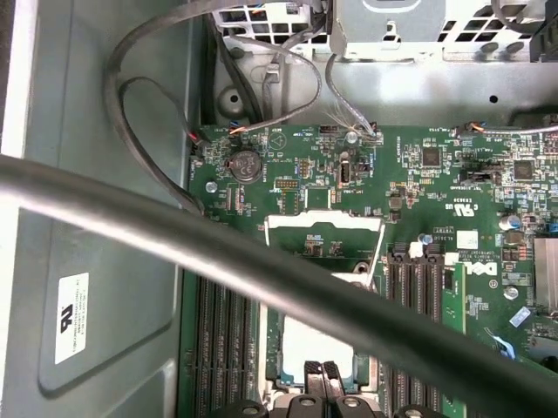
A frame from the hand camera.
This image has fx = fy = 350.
the cpu cover seen at (x=288, y=223) depth from viewpoint	17.8 centimeters.
deeper object, the surface at (x=98, y=35) vs the surface at (x=466, y=372)	The surface at (x=98, y=35).
viewer distance to the surface at (x=431, y=234)	22.3 centimeters.
camera-nearest of the surface at (x=59, y=143) and the surface at (x=415, y=257)	The surface at (x=59, y=143).
depth reading for the surface at (x=257, y=58)	26.3 centimeters.
estimated depth of the surface at (x=159, y=144)	19.7 centimeters.
